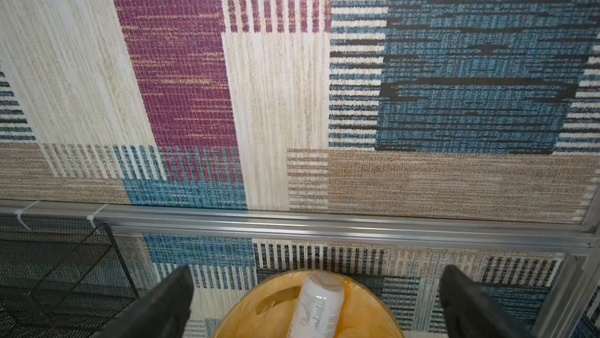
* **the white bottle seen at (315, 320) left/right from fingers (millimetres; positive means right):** -5
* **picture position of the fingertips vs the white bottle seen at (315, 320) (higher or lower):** higher
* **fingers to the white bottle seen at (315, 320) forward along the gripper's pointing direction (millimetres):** 176
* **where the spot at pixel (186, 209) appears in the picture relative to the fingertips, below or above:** above
